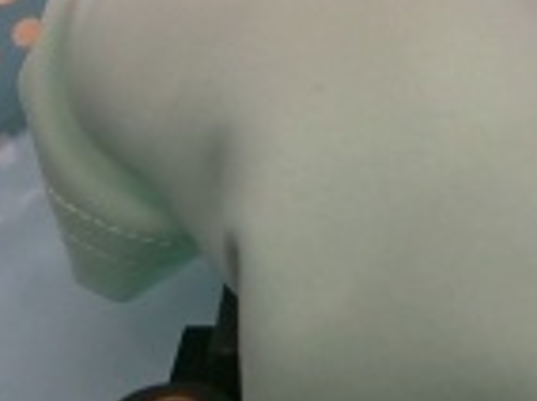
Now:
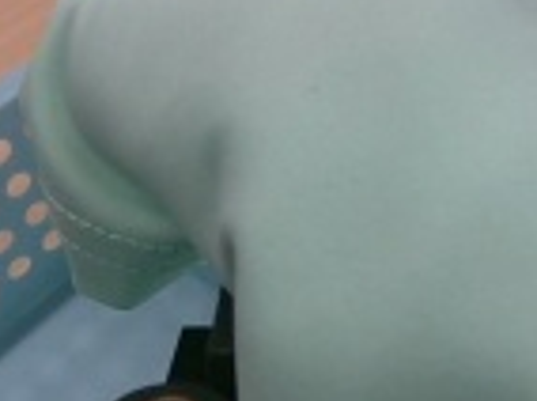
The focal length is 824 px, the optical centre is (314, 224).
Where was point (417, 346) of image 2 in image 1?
moved
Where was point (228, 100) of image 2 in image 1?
moved
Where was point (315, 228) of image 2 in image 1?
moved
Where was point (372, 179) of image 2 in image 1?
moved
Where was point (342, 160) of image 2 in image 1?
moved
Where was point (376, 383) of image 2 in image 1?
moved
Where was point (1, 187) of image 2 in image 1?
out of view
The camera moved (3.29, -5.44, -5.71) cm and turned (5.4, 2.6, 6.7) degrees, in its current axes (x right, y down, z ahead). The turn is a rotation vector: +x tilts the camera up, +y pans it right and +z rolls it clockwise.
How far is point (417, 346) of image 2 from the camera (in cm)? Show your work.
In image 1: it moved, so can't triangulate
Depth by eye ~ 6.5 cm
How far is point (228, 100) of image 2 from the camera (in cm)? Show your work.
In image 1: it moved, so can't triangulate
Depth by eye ~ 8.2 cm
